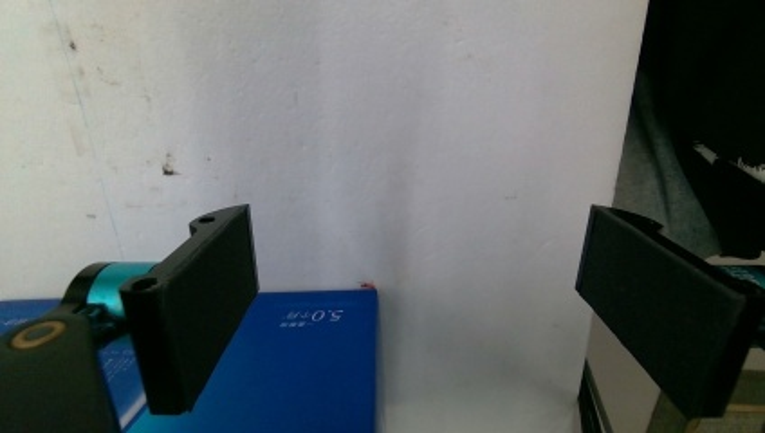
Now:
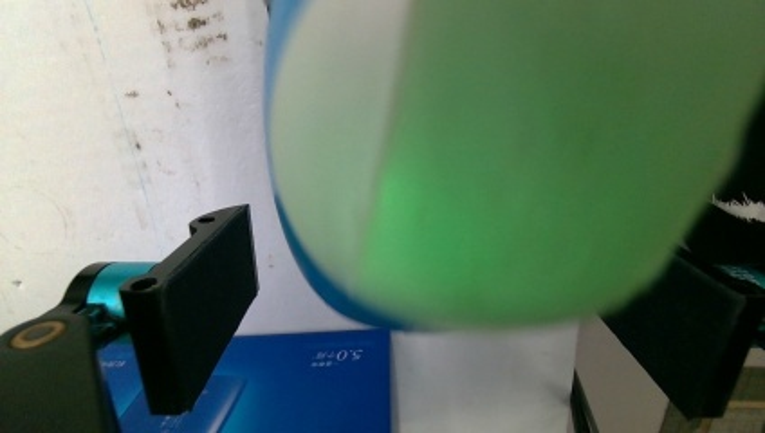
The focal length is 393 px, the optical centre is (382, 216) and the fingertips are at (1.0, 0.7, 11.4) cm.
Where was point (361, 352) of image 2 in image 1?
[342, 313]
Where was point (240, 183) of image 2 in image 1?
[202, 100]
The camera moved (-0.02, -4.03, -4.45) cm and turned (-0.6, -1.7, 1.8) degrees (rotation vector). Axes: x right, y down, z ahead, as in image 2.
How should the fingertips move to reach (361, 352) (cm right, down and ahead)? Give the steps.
In image 1: (342, 313)
Lens distortion: small
Without the rotation = (342, 313) rotated by (0.6, 1.7, -1.8) degrees = (357, 309)
Disparity in y = 309 − 352 = -43 px
Pixels from centre = 309 − 216 = 93 px
Depth = (focal length × move down − pixels from centre × move ahead) ÷ disparity = (393 × (-4.03) − 93 × (-4.45)) ÷ (-43) = (-1583.79 − (-413.85)) ÷ (-43) = -1169.94 ÷ (-43) = 27.2 cm
Right of the camera = (x − centre x) × depth ÷ focal length = (361 − 382) × 27.2 ÷ 393 = -1.5 cm
Down from the camera = (y − centre y) × depth ÷ focal length = (352 − 216) × 27.2 ÷ 393 = 9.4 cm
From the fingertips = (right, down, depth) − fingertips = (-1.5, 9.4, 27.2) − (1.0, 0.7, 11.4) = (-2.5, 8.7, 15.8) cm
Would the fingertips close on that exact spot? no
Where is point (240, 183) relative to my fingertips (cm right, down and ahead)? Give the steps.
In image 1: (202, 100)
Lens distortion: small
Without the rotation = (202, 100) rotated by (0.6, 1.7, -1.8) degrees = (212, 103)
Disparity in y = 103 − 183 = -80 px
Pixels from centre = 103 − 216 = -113 px
Depth = (focal length × move down − pixels from centre × move ahead) ÷ disparity = (393 × (-4.03) − (-113) × (-4.45)) ÷ (-80) = (-1583.79 − 502.85) ÷ (-80) = -2086.64 ÷ (-80) = 26.1 cm
Right of the camera = (x − centre x) × depth ÷ focal length = (240 − 382) × 26.1 ÷ 393 = -9.4 cm
Down from the camera = (y − centre y) × depth ÷ focal length = (183 − 216) × 26.1 ÷ 393 = -2.2 cm
From the fingertips = (right, down, depth) − fingertips = (-9.4, -2.2, 26.1) − (1.0, 0.7, 11.4) = (-10.4, -2.9, 14.7) cm
Would the fingertips close on that exact spot? no
